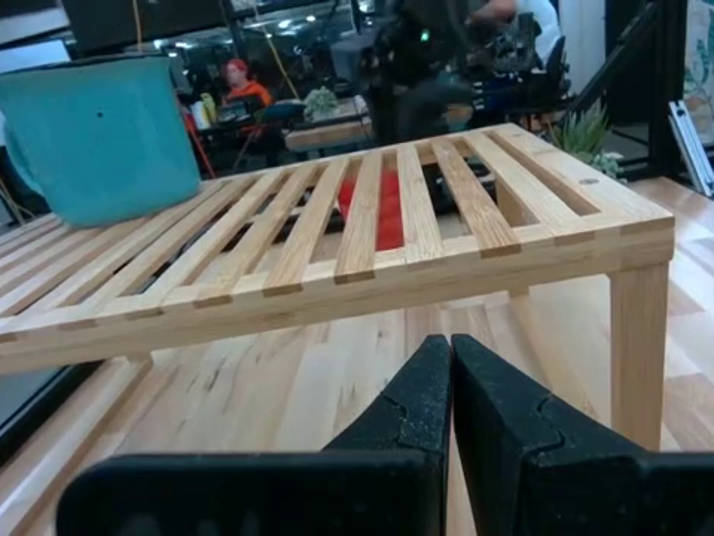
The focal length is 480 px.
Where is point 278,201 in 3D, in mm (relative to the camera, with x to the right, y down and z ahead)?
(-49, -42, 312)

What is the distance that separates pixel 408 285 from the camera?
0.195 meters

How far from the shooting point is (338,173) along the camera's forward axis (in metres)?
0.352

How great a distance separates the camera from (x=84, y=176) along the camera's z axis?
0.332 metres

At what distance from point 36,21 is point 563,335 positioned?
12.059 feet

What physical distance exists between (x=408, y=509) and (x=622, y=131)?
884 mm

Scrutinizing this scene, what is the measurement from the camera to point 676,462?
3.3 centimetres

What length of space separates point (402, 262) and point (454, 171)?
0.132 meters

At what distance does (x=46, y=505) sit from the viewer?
1.303ft

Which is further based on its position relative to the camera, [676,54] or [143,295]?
[676,54]

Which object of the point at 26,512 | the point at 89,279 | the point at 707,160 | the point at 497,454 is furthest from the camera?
the point at 707,160

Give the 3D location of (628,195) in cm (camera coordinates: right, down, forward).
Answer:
(12.2, -3.2, 20.5)

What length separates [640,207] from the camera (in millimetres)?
189

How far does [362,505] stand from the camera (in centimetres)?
3.6

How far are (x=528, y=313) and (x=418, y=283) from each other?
321mm

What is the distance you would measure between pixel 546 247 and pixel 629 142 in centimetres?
71.5

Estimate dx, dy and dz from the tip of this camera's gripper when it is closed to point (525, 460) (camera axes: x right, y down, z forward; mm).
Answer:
(0, 3, -51)

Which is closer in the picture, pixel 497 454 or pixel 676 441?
pixel 497 454

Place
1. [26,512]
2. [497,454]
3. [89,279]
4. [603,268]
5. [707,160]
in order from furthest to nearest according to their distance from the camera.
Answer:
1. [707,160]
2. [26,512]
3. [89,279]
4. [603,268]
5. [497,454]

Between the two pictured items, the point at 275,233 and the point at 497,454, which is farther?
the point at 275,233

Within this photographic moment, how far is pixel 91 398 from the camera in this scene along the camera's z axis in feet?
1.709

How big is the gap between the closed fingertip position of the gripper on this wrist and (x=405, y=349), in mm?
367

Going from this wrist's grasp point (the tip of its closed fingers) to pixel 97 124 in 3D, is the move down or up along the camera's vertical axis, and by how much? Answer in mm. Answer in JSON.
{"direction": "up", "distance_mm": 111}

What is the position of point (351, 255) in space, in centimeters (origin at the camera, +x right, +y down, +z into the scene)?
(-0.2, -0.5, 21.1)

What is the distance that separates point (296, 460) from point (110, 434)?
504 millimetres

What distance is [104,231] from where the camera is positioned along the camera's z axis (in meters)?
0.339

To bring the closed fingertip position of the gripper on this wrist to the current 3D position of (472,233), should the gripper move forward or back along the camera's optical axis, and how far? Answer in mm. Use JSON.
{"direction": "forward", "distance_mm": 97}
